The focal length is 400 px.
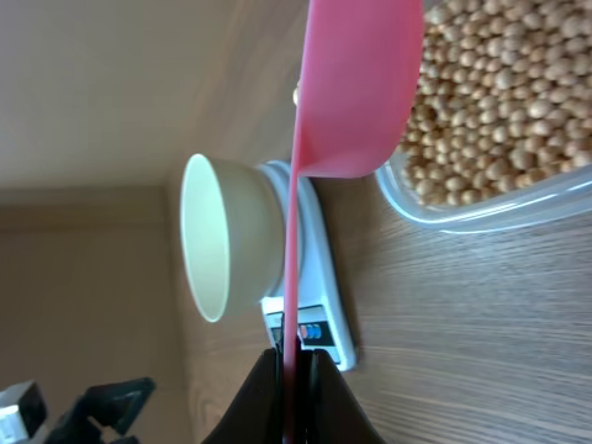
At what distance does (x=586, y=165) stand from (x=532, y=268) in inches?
3.93

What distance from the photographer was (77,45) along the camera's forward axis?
570 millimetres

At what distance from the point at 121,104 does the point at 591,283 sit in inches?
29.83

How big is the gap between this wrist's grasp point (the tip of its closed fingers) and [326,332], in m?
0.278

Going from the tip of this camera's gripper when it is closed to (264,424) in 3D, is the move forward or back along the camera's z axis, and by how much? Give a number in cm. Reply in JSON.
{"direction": "back", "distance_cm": 3.5}

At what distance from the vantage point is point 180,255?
102.0 cm

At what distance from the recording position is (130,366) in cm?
104.9

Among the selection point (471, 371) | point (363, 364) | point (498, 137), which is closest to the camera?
point (498, 137)

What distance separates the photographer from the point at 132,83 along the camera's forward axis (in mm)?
680

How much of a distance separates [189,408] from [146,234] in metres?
0.491

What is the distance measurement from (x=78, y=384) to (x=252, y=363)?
2.133 ft

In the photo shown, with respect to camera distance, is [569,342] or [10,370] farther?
[10,370]

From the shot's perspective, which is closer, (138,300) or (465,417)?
(465,417)

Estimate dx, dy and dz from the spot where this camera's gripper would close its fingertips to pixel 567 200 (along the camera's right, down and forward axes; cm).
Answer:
(8.7, -4.2, 3.1)

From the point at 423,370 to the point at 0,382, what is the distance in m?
1.061

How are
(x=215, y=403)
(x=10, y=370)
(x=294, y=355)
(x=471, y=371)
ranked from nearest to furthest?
(x=294, y=355) < (x=471, y=371) < (x=215, y=403) < (x=10, y=370)

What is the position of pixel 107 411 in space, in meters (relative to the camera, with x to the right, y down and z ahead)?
(-0.208, 0.210, 0.439)

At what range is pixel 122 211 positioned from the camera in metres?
1.127

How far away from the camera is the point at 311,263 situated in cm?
36.9

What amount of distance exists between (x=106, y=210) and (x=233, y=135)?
67.9cm

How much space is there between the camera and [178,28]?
22.77 inches

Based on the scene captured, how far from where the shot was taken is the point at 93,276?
1061 millimetres

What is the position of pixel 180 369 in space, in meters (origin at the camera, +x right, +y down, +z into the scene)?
(-0.317, 0.406, 1.099)

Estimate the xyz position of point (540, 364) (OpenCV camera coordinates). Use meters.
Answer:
(0.128, 0.075, 0.207)

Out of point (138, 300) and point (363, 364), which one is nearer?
point (363, 364)

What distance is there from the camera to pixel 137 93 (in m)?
0.710

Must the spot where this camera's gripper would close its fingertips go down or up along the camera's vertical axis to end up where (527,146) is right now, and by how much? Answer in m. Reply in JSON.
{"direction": "up", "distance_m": 0.064}
